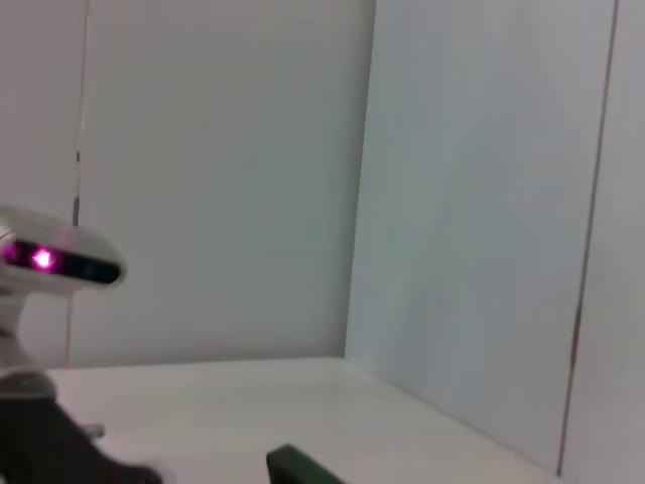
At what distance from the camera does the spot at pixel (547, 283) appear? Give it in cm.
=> 57.2 centimetres
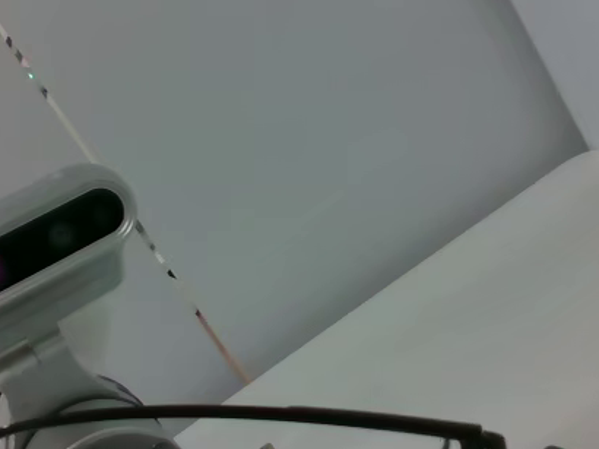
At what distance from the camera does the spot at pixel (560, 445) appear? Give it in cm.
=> 48.6 centimetres
